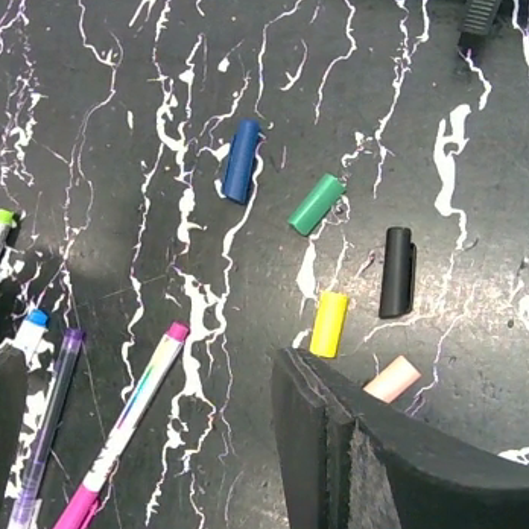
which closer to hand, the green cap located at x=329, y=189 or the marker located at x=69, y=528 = green cap
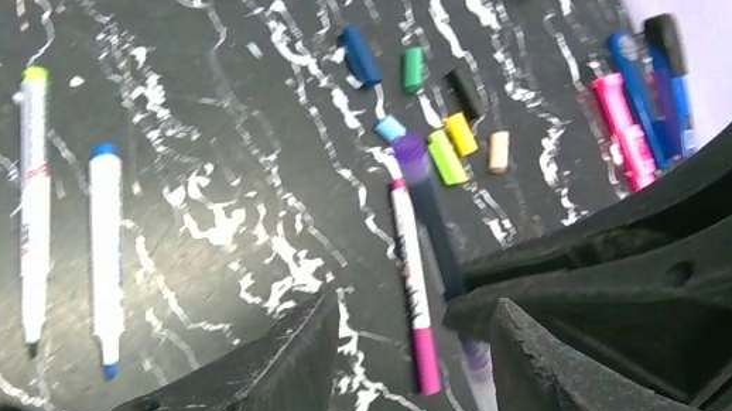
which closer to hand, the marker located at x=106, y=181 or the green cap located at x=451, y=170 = marker
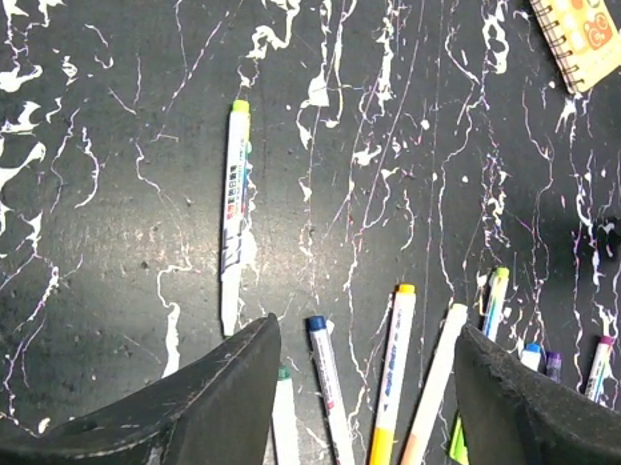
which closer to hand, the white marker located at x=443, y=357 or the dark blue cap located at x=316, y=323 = dark blue cap
